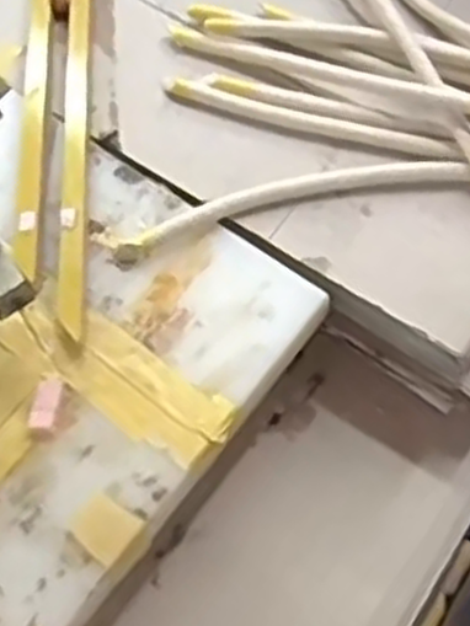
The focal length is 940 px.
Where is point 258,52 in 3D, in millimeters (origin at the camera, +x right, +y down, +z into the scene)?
(11, -133, 472)

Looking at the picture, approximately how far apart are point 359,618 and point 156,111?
25.0cm

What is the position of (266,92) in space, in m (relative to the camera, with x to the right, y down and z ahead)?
(0.015, -0.110, 0.464)

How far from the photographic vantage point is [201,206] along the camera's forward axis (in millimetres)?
438

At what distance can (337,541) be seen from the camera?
443 millimetres

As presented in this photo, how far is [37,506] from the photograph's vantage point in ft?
1.310

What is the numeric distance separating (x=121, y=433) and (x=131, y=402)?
13 millimetres

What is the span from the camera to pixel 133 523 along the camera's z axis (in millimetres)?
393

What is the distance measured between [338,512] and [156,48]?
0.246 m

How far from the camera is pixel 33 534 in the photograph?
0.395 meters

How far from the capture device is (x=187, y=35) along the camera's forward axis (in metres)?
0.482

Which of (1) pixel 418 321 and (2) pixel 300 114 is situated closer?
(1) pixel 418 321

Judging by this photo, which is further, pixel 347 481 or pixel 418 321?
pixel 347 481

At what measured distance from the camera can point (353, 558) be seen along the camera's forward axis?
17.31 inches

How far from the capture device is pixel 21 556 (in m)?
0.392

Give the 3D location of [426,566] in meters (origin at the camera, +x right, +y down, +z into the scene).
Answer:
(0.086, 0.111, 0.438)

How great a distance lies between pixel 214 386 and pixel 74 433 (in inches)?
2.29

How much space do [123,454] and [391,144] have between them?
7.20 inches

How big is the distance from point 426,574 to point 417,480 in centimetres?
4.0

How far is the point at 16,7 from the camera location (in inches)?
19.87
